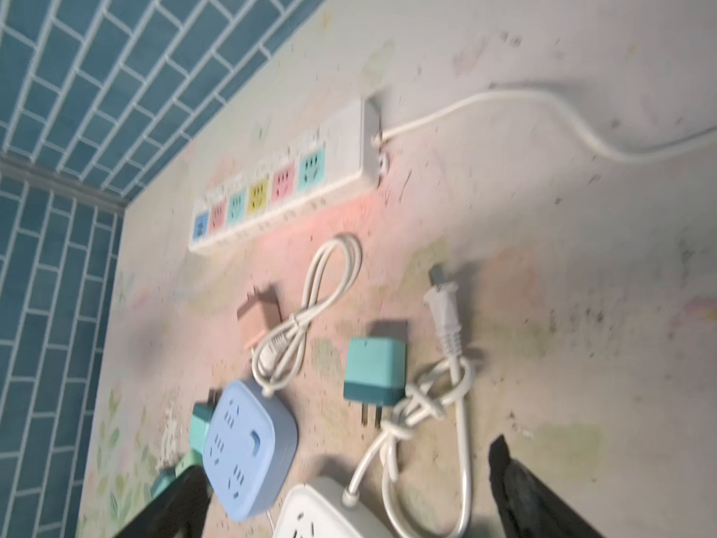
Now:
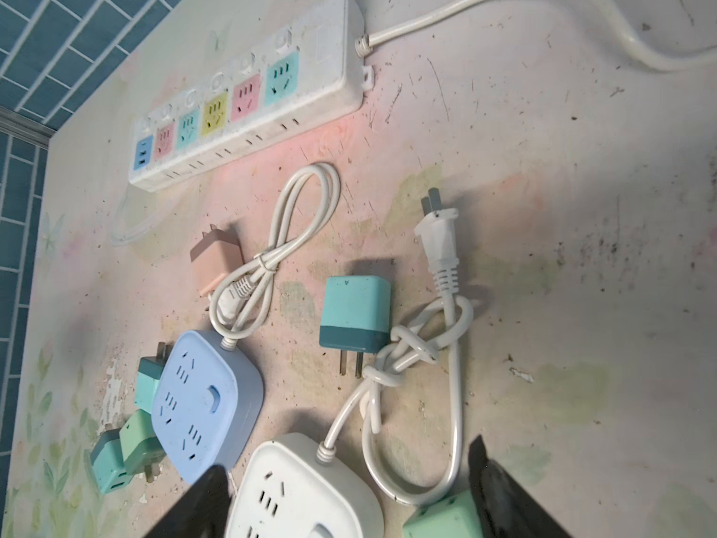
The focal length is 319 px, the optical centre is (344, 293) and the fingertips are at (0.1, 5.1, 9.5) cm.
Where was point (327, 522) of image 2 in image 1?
out of view
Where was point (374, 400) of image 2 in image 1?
[391, 450]
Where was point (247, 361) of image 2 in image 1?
[283, 408]
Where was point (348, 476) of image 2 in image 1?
[370, 520]
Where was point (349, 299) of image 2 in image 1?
[368, 358]
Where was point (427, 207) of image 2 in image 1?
[432, 279]
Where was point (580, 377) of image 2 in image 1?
[576, 436]
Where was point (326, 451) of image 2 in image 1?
[350, 496]
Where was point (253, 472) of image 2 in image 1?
[287, 512]
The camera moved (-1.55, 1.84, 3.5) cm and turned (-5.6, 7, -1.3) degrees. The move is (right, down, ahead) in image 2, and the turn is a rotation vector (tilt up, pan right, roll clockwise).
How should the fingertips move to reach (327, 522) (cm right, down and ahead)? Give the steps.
Same point in image 1: out of view, so can't triangulate
Depth ≈ 18.9 cm
Right of the camera ≈ -1.0 cm
Down from the camera ≈ 12.7 cm
Offset = (right, down, depth) - fingertips = (-1.0, 12.7, 18.9) - (0.1, 5.1, 9.5) = (-1.1, 7.6, 9.4) cm
Between the fingers? no
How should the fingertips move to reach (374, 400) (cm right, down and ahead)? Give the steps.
Same point in image 1: (391, 450)
Lens distortion: small
Corrected for the turn = (391, 450) rotated by (5.6, -7, 1.3) degrees = (348, 412)
Shift in x = 348 - 374 = -26 px
Pixels from centre = 348 - 344 = 4 px
Depth = (focal length · move right - pixels from centre · move ahead) / shift = (319 · (-1.55) - 4 · 3.5) / (-26) = (-494.45 - 14) / (-26) = -508.45 / (-26) = 19.6 cm
Right of the camera ≈ 1.8 cm
Down from the camera ≈ 6.1 cm
Offset = (right, down, depth) - fingertips = (1.8, 6.1, 19.6) - (0.1, 5.1, 9.5) = (1.7, 1.0, 10.1) cm
Between the fingers? no
